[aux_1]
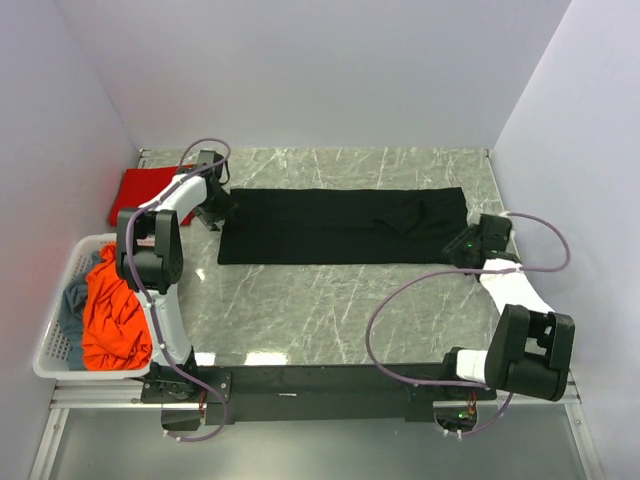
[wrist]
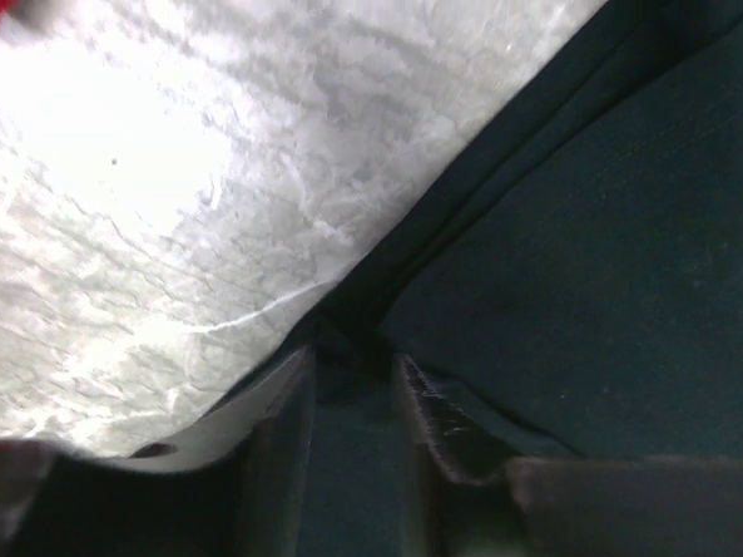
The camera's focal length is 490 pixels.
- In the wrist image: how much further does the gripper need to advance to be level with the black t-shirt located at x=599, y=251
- roughly 3.5 cm
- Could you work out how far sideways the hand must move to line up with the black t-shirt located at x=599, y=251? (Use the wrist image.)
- 8.0 cm right
